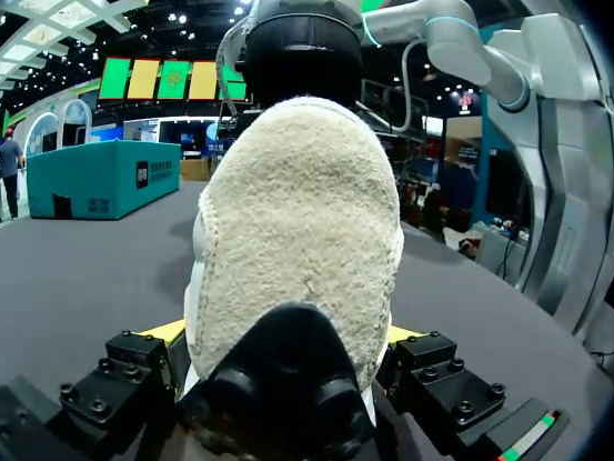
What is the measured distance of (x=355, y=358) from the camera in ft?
0.202

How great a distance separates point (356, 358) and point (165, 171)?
62.4cm

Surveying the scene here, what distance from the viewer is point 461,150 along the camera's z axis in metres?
3.010

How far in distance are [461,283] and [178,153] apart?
28.77 inches

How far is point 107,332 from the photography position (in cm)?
10.2

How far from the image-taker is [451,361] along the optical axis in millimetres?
64

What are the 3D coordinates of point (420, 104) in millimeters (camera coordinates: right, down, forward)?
(1486, -1616, 2466)

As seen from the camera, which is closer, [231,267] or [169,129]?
[231,267]

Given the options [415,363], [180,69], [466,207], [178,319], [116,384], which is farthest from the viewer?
[180,69]

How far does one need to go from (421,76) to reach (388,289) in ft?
13.904

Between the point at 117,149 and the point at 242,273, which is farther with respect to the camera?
the point at 117,149

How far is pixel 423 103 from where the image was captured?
98.06 inches

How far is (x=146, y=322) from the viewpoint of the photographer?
12.5 cm

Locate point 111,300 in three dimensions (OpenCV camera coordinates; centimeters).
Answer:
(-15.5, 5.5, 13.3)

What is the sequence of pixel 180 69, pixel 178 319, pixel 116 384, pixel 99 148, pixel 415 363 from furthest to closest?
pixel 180 69, pixel 99 148, pixel 178 319, pixel 415 363, pixel 116 384

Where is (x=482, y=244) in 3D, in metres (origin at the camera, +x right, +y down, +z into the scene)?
(0.877, 0.063, 0.928)

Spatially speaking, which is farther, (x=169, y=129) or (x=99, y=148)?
(x=169, y=129)

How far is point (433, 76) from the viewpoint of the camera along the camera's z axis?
2.840 metres

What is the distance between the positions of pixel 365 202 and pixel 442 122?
443.2 cm

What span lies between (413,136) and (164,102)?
5044mm

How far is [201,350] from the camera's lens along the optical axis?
0.192 ft

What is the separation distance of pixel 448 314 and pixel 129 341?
0.772 feet

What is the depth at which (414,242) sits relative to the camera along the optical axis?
399 millimetres
